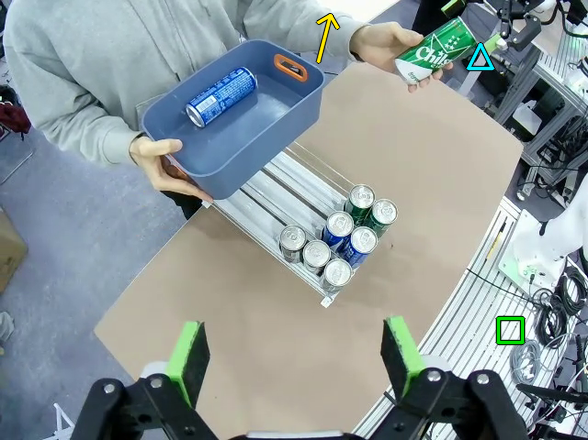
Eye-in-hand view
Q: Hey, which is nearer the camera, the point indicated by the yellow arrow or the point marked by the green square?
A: point indicated by the yellow arrow
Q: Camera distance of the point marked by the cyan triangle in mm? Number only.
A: 1471
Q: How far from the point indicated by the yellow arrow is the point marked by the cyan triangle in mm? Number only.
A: 1468
